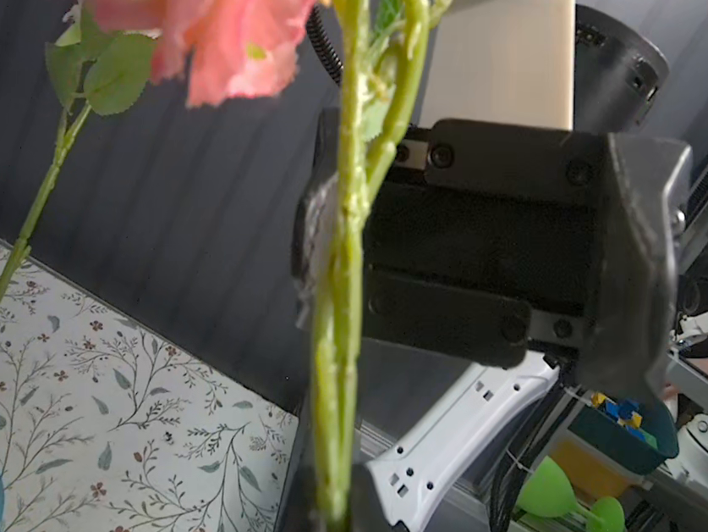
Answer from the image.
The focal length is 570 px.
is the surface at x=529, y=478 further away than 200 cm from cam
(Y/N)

N.

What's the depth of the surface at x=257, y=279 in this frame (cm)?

I'd estimate 77.9 cm.

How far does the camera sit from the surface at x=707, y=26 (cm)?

62.8 cm, roughly.

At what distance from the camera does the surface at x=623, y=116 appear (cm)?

Roughly 24.4 cm.

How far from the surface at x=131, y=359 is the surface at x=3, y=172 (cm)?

I'd say 31.2 cm.

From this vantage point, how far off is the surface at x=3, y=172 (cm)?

Approximately 74.8 cm.

